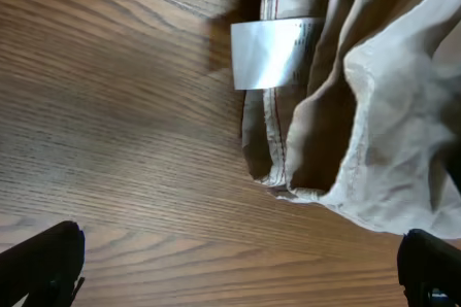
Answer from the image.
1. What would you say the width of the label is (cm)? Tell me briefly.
roughly 5 centimetres
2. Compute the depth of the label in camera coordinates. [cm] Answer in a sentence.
It's roughly 20 centimetres from the lens.
